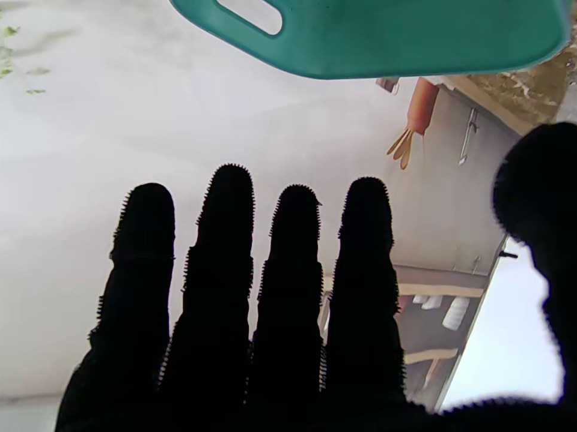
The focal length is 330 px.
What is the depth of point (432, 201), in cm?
73.9
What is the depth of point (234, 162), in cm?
50.0
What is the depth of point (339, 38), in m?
0.308
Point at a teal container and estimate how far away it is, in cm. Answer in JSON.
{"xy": [344, 38], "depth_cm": 30.2}
